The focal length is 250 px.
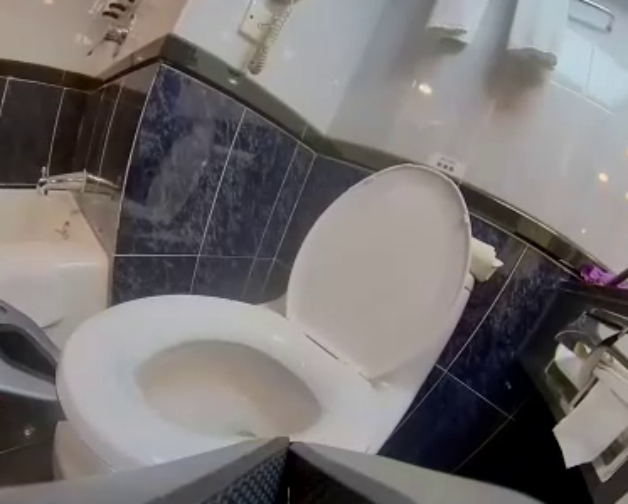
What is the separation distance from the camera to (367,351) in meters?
0.483

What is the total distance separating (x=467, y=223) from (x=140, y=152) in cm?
65.6

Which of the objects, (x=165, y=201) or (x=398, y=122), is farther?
(x=398, y=122)

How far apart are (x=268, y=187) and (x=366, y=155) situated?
31.9 centimetres

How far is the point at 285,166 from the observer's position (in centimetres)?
81.0

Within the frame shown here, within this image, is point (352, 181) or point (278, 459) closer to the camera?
point (278, 459)

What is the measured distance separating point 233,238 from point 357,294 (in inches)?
16.86

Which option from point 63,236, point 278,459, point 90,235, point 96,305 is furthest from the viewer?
point 63,236

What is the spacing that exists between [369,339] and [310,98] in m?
0.710

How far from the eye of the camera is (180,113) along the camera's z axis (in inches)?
19.30

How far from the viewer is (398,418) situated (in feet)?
1.368

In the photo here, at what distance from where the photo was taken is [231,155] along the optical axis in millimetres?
638

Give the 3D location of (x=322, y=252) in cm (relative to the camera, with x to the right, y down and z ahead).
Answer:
(2.0, 0.0, 59.1)

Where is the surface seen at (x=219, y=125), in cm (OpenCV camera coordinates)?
(-21.3, -30.6, 57.4)

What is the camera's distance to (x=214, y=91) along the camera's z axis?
52.6cm

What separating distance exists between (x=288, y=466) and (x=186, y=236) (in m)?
0.642

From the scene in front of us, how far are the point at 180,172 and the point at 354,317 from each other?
505 mm

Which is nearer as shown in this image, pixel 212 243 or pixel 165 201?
pixel 165 201

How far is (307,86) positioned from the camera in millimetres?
728

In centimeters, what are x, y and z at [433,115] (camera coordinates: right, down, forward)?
(34.6, -40.8, 71.0)

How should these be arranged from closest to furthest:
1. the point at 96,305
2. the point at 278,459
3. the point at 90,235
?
the point at 278,459
the point at 96,305
the point at 90,235

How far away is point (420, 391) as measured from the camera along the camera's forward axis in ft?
2.170

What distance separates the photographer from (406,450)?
64.8 cm
